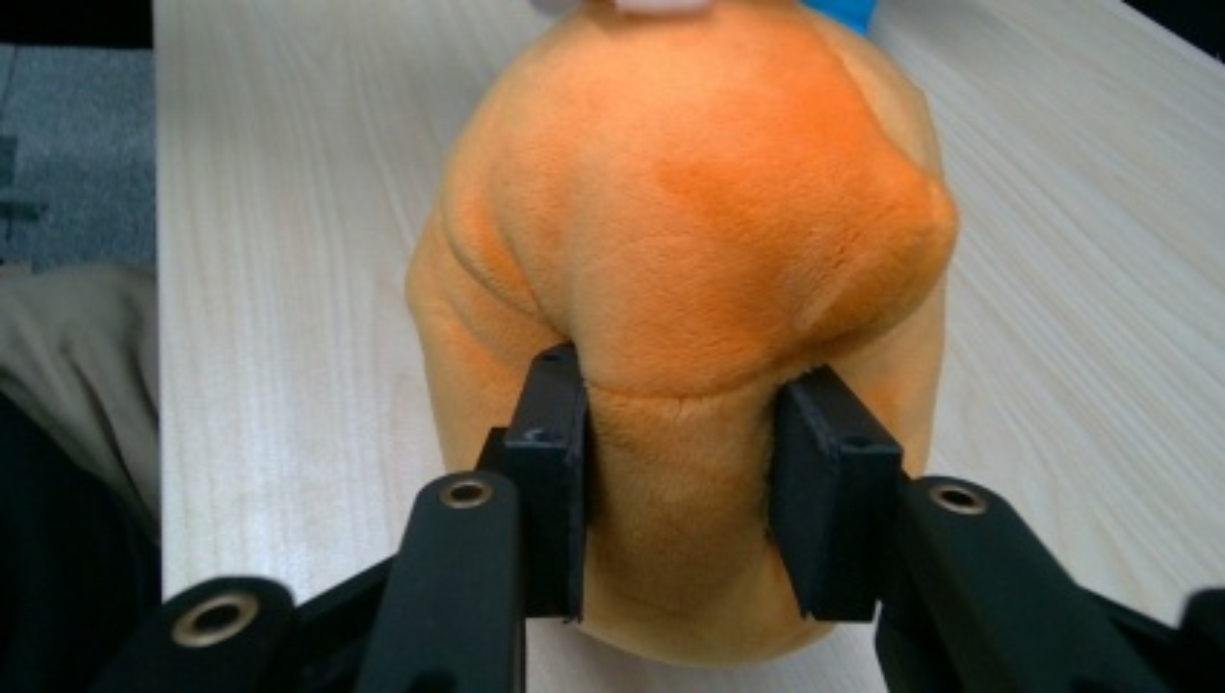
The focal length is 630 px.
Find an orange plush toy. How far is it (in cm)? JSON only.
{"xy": [694, 218], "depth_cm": 7.8}
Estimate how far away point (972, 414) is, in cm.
21.6
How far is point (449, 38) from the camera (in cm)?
31.2
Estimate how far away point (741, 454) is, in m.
0.088
